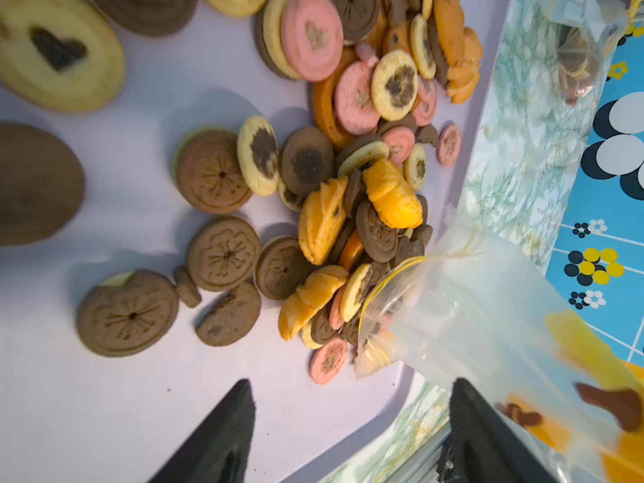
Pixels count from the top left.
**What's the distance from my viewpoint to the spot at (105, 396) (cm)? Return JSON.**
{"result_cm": 11.1}

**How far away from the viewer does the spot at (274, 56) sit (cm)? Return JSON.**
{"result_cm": 10.1}

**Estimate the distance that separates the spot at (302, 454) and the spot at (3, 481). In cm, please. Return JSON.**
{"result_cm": 15.2}

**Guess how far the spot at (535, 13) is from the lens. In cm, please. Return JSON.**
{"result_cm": 23.4}

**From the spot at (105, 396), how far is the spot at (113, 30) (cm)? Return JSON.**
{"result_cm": 10.5}

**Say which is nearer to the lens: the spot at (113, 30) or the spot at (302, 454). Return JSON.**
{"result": "spot at (113, 30)"}

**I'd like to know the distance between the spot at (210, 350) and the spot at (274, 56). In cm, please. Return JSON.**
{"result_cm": 11.0}

